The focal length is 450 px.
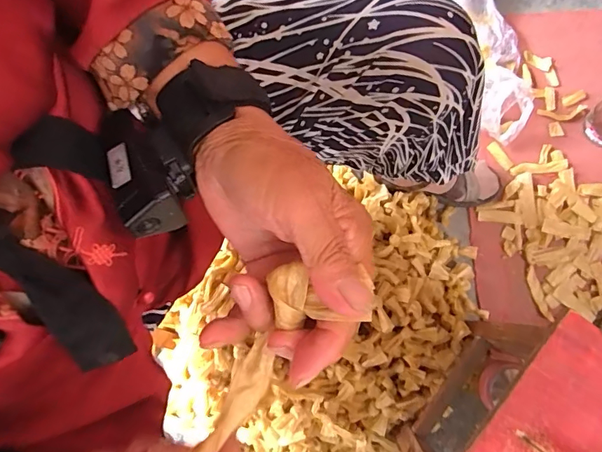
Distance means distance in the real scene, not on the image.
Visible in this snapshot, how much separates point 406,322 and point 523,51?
21.46 inches

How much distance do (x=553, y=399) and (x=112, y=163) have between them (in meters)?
0.31

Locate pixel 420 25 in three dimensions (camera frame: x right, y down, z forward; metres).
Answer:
(0.082, -0.138, 0.296)

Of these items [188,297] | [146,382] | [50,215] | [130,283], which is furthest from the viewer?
[188,297]

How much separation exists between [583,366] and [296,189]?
24.2 cm

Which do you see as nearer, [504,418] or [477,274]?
[504,418]

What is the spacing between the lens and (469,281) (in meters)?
0.70

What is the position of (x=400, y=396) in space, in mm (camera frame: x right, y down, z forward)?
(145, 246, 646)

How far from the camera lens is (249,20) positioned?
324mm

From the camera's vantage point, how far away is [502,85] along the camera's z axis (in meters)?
0.70

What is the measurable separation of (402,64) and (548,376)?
0.769ft

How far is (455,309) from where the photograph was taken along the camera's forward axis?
695 mm

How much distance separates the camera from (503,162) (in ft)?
2.46

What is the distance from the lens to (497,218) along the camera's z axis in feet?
2.41

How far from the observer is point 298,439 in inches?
24.49

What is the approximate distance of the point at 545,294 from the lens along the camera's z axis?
70.4cm

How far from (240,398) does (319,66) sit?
0.23m

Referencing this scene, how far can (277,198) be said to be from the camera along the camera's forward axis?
193 mm

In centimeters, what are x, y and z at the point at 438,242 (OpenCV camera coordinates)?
(21.9, 2.6, 69.7)

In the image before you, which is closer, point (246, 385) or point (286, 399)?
point (246, 385)

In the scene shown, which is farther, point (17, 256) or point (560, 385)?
point (560, 385)

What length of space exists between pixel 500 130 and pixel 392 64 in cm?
51.8

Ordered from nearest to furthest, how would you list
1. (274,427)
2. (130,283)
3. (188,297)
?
(130,283), (274,427), (188,297)
